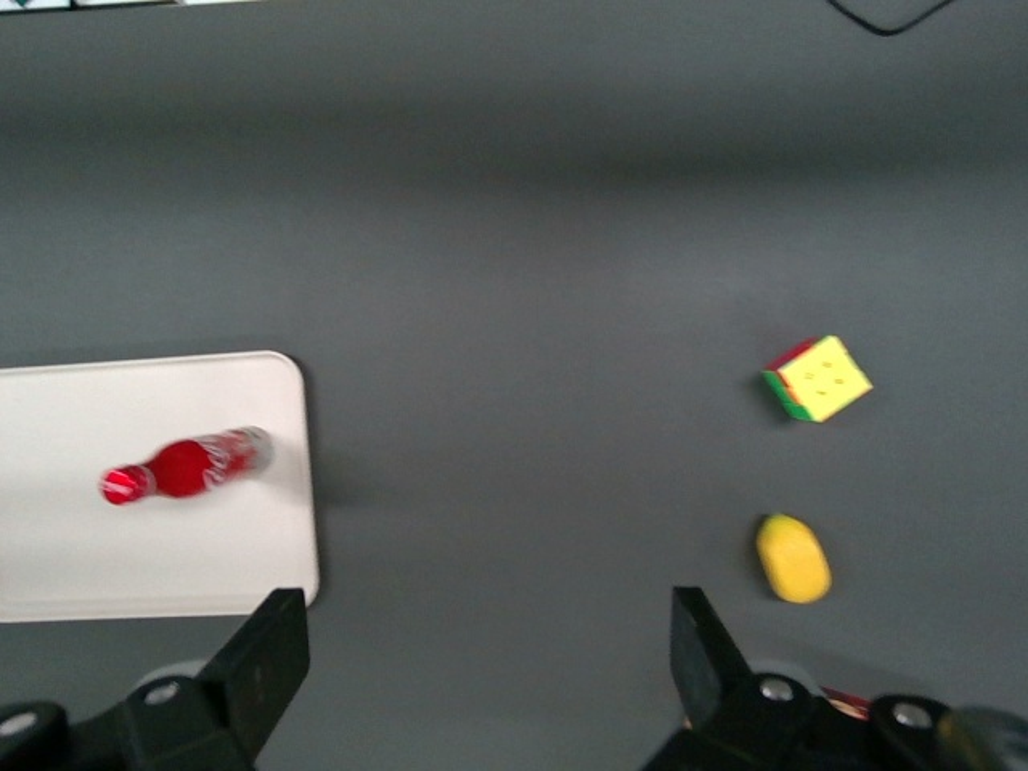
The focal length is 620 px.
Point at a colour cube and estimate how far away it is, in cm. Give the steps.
Pixel: (818, 379)
Endpoints: (794, 348), (839, 411)
Apparent span = √((839 - 794)² + (411 - 348)²) = 77 px
Actual span ≈ 6.6 cm
Distance = focal length · actual span / apparent span = 620 · 6.6 / 77 = 53.1 cm
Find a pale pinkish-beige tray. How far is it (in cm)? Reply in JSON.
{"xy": [97, 564], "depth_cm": 63.6}
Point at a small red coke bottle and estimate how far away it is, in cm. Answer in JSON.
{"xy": [182, 469], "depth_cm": 46.7}
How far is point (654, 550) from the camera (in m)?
0.603
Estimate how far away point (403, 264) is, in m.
0.616
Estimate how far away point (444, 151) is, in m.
0.612
